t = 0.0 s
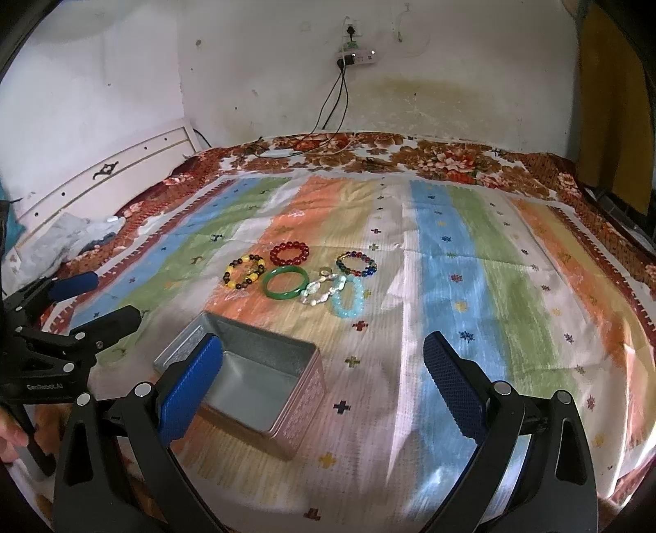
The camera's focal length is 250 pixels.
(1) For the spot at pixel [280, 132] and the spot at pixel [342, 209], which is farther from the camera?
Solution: the spot at pixel [280, 132]
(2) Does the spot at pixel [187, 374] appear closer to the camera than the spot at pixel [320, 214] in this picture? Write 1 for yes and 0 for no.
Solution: 1
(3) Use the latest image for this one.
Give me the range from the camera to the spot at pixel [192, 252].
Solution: 47.7 centimetres
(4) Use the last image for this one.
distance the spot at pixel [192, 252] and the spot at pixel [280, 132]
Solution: 90.3 centimetres
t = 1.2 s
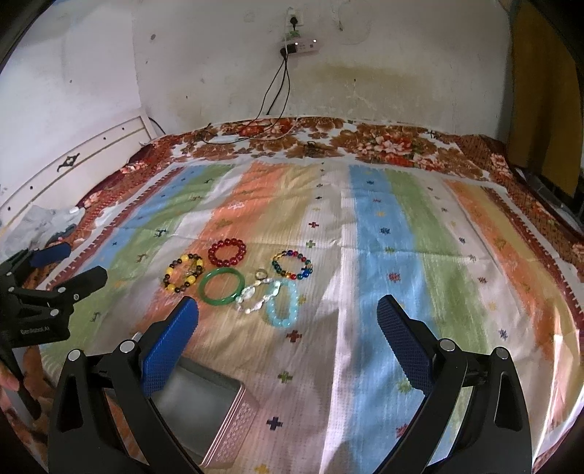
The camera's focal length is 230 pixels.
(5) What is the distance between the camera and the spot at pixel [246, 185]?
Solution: 60.1 centimetres
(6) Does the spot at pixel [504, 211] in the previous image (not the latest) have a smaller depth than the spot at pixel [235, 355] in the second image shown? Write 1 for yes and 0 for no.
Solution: 0
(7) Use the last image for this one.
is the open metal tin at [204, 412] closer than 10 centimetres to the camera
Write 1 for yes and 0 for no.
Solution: 0
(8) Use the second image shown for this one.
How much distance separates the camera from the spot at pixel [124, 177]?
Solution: 76.4 centimetres
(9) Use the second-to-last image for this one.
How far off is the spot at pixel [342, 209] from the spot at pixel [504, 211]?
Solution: 45.0 centimetres
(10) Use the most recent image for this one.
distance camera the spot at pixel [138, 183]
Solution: 70.7 centimetres
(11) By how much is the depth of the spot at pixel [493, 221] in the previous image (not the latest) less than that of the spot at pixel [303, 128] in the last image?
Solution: 40.7 centimetres
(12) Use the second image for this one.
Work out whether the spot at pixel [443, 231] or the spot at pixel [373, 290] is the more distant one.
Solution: the spot at pixel [443, 231]
